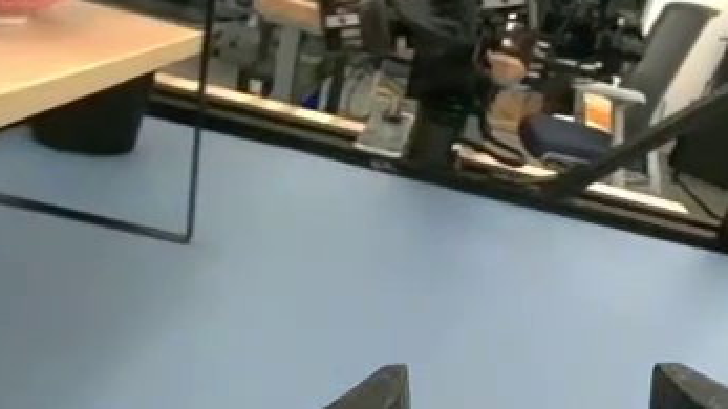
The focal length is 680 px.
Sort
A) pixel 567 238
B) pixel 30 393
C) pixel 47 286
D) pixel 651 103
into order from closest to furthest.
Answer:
pixel 30 393, pixel 47 286, pixel 567 238, pixel 651 103

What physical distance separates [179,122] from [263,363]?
44.7 centimetres

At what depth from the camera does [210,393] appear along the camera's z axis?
361mm

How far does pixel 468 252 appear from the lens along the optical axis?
24.12 inches

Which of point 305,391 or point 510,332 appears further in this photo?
point 510,332

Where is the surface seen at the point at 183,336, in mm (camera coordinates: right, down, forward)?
(-102, 77, 404)

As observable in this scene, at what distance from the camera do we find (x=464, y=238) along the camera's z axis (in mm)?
644

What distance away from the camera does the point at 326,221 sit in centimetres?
61.0

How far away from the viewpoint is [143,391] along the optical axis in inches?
13.83

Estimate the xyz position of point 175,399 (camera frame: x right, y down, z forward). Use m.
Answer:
(-0.093, 0.099, 0.350)

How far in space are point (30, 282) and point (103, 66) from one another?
0.535 ft

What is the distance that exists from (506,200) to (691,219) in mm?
239

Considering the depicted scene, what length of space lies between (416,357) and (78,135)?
37.0 centimetres

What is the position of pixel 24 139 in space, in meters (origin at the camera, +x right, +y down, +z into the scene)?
(-0.282, -0.052, 0.631)

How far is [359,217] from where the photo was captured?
0.637m

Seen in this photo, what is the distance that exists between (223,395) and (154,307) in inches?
3.59

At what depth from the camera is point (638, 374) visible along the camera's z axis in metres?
0.463

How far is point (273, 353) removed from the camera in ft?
1.329

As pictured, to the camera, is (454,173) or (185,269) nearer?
(185,269)

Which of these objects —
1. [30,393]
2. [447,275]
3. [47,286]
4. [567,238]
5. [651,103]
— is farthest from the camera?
[651,103]

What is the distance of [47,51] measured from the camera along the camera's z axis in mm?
325

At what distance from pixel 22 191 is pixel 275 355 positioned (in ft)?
0.827
